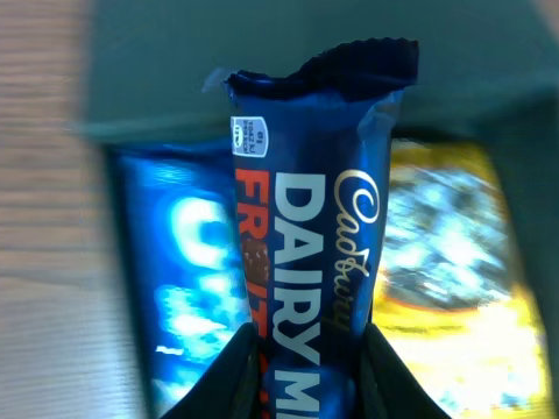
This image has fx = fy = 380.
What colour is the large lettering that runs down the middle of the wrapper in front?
The large lettering is white.
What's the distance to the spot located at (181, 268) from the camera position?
6.0 in.
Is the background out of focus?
Yes, it's blurry.
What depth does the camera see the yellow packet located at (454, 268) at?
6.9 in.
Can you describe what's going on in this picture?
A gripper with dark fingers is holding a Cadbury Dairy Milk bar upright close to the camera. Behind it, out of focus, is a dark container holding a shiny blue item and a yellow one. A brownish wood-like surface shows on the left.
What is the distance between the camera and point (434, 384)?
6.8 in.
